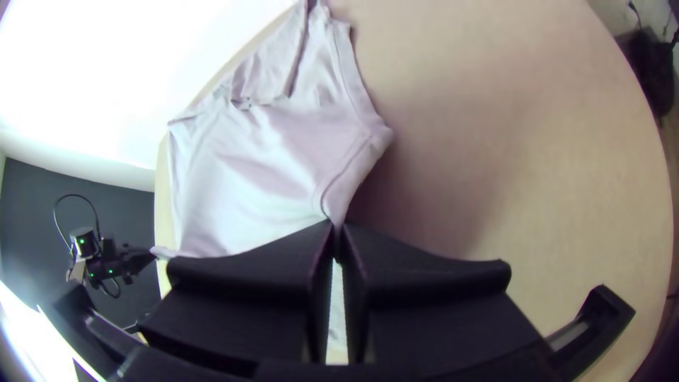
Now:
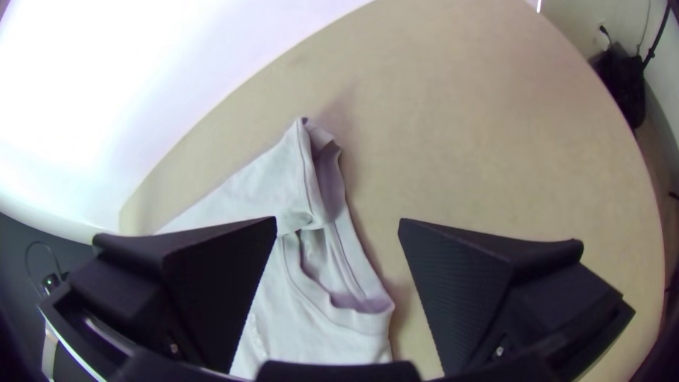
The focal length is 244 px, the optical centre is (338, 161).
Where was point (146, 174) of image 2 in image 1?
[190, 101]
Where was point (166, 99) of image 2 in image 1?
[216, 27]
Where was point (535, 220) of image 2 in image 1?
[518, 87]
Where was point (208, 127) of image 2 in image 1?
[253, 47]
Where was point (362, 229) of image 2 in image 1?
[373, 94]
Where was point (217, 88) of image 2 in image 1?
[262, 17]
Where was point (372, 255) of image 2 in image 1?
[379, 113]
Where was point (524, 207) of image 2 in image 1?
[506, 77]
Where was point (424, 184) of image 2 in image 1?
[422, 59]
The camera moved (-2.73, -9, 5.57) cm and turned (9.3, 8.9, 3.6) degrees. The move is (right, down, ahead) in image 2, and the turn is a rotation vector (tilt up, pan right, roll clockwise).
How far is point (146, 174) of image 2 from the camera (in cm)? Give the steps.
Same point in image 1: (190, 101)
Lens distortion: too large to triangulate
Depth by eye ≈ 51.4 cm
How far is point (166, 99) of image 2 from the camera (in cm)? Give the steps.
Same point in image 1: (216, 27)
Lens distortion: too large to triangulate
Depth by eye ≈ 36.6 cm
